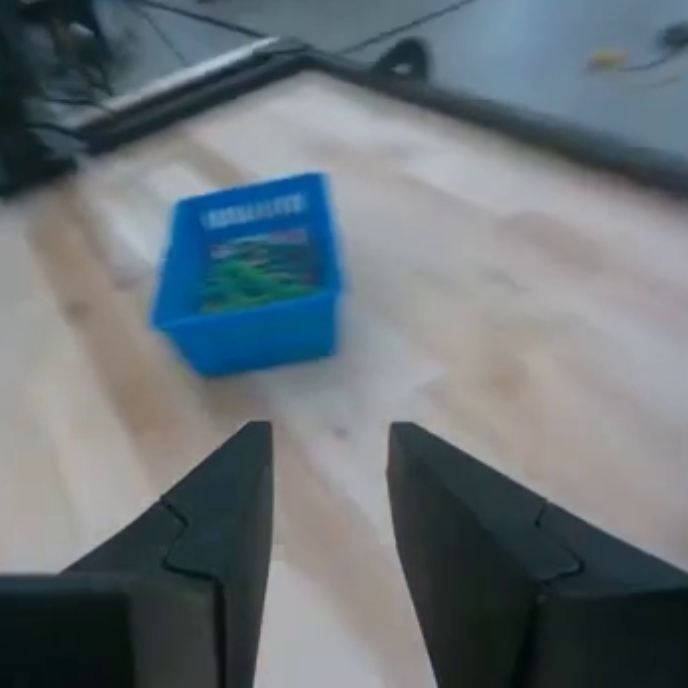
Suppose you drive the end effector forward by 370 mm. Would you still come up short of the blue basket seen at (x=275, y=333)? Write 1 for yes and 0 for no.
0

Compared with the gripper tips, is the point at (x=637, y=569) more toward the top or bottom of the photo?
bottom

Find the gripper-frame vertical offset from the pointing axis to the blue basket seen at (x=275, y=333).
down: 81 mm

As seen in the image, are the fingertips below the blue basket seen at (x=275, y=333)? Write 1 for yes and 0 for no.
1

